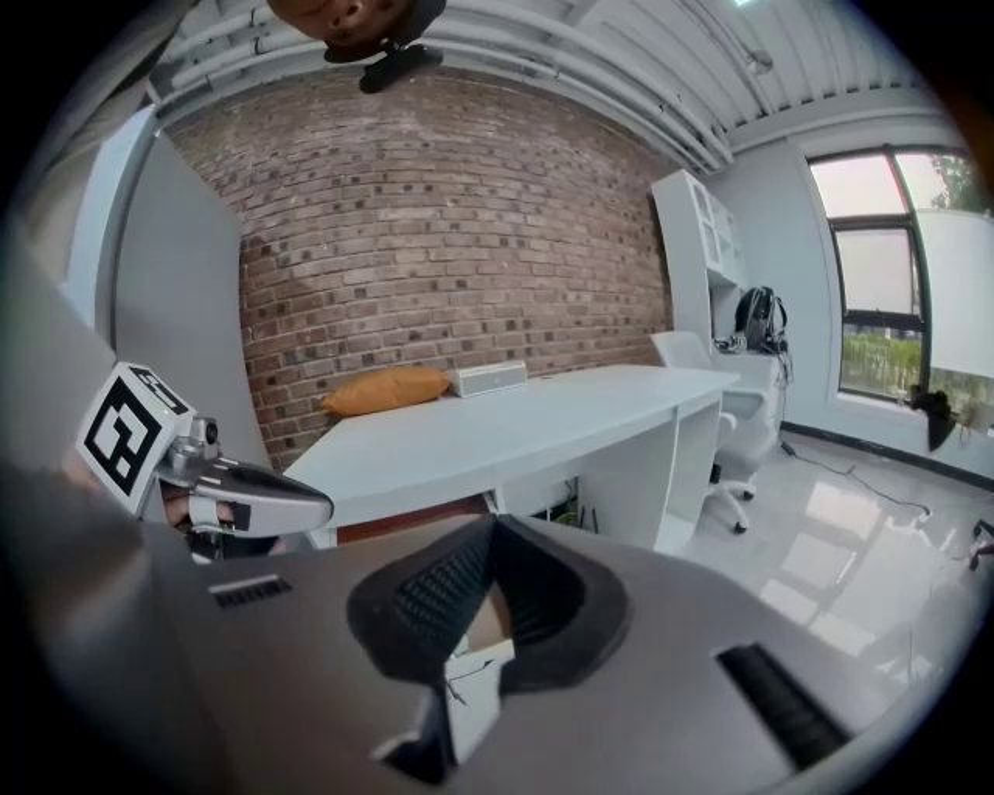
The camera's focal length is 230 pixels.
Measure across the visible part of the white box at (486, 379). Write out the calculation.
True span ≈ 25.9 cm
Edges: (450, 385), (525, 373)
Span in the image = √((525 − 450)² + (385 − 373)²) = 76 px
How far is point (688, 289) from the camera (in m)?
1.092
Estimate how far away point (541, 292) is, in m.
0.943
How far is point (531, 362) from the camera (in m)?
0.981
